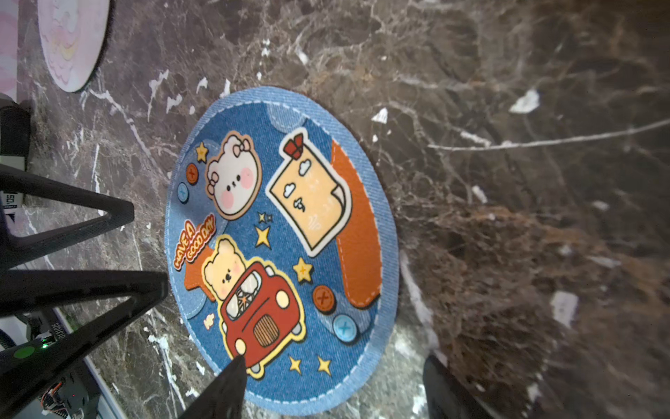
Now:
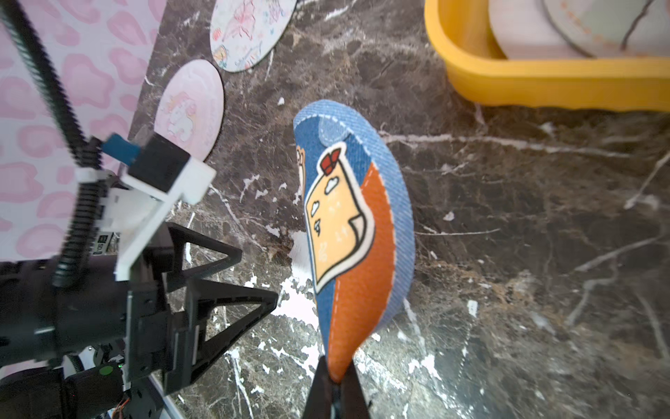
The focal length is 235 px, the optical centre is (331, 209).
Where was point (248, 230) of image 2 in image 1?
[162, 165]
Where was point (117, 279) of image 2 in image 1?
out of view
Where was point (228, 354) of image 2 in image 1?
[156, 342]
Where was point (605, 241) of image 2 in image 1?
out of view
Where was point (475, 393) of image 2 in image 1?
out of view
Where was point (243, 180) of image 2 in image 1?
[148, 83]
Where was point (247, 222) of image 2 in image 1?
[159, 152]
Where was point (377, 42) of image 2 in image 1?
out of view
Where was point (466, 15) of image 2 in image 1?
out of view
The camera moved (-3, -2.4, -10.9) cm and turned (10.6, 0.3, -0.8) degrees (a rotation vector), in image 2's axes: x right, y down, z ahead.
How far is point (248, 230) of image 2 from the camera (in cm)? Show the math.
Match in image 1: (162, 165)
Lens distortion: small
With the camera's turn undone = (162, 165) rotated by (-10.6, -0.3, 0.8) degrees = (164, 207)
Disparity in x = 164 - 248 = -84 px
Pixels from centre = 164 - 331 = -167 px
Depth = (focal length * move right - pixels from centre * move ahead) / disparity = (235 * (-3) - (-167) * (-10.9)) / (-84) = (-705 - 1820.3) / (-84) = -2525.3 / (-84) = 30.1 cm
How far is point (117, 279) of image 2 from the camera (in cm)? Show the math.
Match in image 1: out of view, so can't triangulate
Estimated depth: about 15.6 cm
